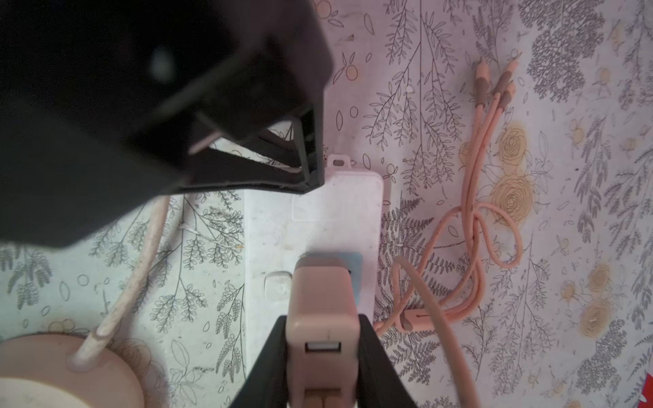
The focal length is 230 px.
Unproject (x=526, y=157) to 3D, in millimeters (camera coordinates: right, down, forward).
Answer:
(165, -32, 185)

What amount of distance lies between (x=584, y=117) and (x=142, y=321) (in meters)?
0.36

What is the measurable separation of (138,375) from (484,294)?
0.27 metres

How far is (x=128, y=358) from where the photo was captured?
0.15 metres

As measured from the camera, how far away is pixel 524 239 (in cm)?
19.8

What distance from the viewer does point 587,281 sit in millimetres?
223

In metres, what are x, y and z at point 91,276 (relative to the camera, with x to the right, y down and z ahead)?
(-0.137, 0.043, 0.136)

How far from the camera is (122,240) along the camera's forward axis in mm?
136

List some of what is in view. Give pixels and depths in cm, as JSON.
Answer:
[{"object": "pink plug", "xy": [323, 300], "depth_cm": 8.3}]

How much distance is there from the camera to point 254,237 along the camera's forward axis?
0.12m

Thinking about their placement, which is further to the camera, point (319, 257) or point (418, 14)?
point (418, 14)

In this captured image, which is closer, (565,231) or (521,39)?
(521,39)

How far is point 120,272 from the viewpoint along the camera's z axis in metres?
0.14

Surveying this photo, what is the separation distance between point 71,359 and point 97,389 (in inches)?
0.82

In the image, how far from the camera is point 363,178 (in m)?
0.12

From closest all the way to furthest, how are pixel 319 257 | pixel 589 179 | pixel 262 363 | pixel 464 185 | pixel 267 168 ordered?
1. pixel 262 363
2. pixel 267 168
3. pixel 319 257
4. pixel 464 185
5. pixel 589 179

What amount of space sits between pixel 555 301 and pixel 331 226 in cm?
25.0

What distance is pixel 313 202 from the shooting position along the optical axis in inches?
4.81
